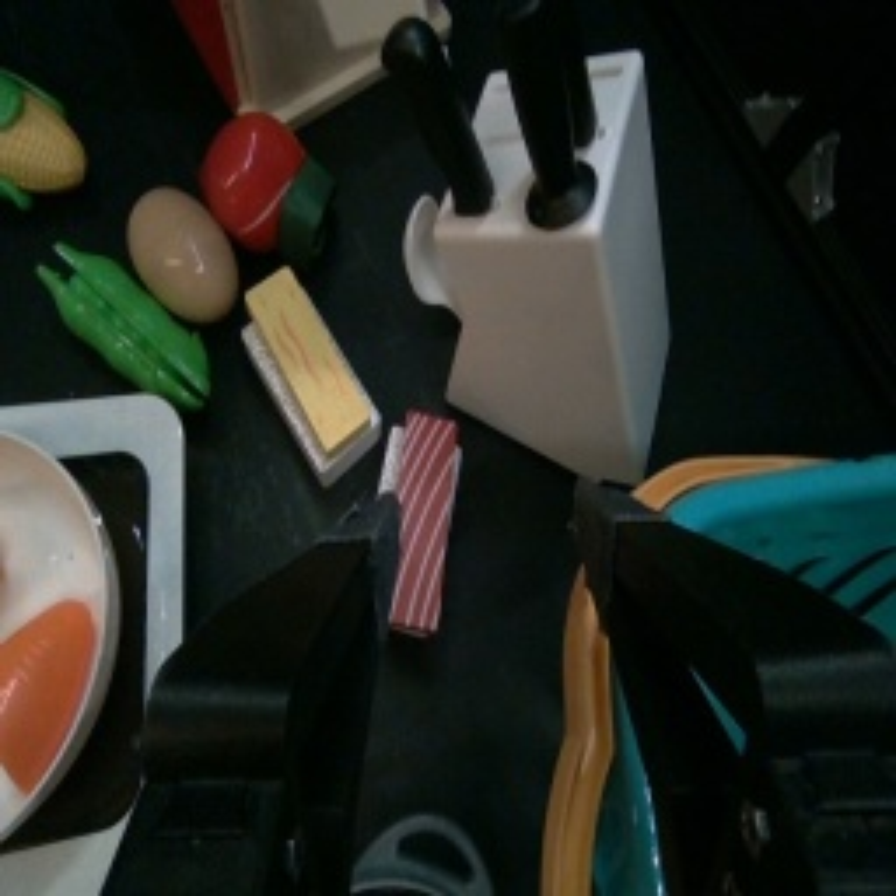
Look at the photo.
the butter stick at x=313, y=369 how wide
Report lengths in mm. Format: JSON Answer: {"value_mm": 42}
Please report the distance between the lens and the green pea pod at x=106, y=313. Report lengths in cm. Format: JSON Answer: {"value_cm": 27.6}
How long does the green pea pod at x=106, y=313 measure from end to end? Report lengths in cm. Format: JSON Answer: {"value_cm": 8.8}
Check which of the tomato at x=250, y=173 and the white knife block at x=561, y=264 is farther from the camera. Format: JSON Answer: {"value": "tomato"}
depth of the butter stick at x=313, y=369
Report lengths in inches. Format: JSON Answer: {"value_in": 10.6}
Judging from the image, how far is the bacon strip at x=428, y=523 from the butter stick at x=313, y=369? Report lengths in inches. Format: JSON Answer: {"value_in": 3.2}
